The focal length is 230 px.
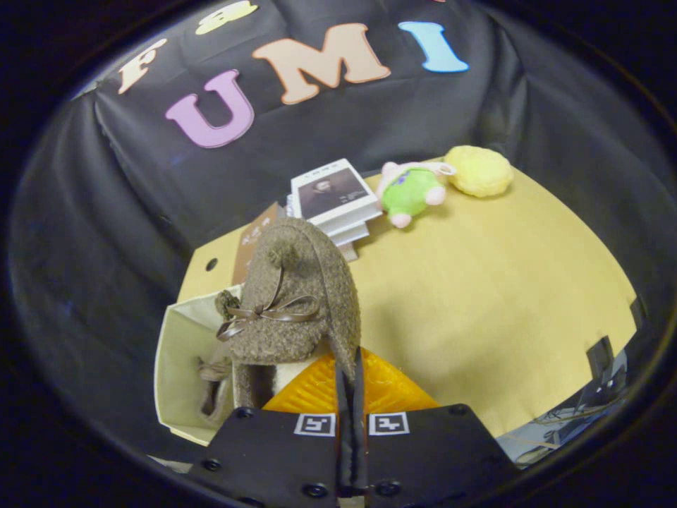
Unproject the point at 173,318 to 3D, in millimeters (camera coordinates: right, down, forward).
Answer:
(-314, 133, 338)

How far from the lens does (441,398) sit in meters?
0.253

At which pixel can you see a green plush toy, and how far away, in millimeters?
[410,194], 444 millimeters

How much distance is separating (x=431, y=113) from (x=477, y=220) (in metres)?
0.474

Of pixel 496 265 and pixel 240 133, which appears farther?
pixel 240 133

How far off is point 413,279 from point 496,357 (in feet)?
0.726

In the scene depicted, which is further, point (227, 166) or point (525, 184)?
point (227, 166)

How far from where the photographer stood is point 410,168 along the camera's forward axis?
1.490 feet

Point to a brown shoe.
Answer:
(297,295)

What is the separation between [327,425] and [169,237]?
1.048 m

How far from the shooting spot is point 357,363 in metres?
0.118

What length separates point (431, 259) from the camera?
0.423m

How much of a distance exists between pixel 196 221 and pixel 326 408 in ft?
3.308

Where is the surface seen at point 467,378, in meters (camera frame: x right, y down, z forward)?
(0.191, 0.213, 0.259)

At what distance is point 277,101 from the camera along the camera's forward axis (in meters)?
0.549

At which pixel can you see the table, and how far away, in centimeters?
(495, 295), 32.5 centimeters

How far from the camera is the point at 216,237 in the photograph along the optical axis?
0.926 meters

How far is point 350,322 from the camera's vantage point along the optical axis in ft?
0.460

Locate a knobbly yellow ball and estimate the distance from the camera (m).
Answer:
[479, 171], 0.427 m

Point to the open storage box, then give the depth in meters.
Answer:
(177, 366), 0.294 meters

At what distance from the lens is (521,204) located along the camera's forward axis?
42.2 cm

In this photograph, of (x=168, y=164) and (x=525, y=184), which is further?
(x=168, y=164)
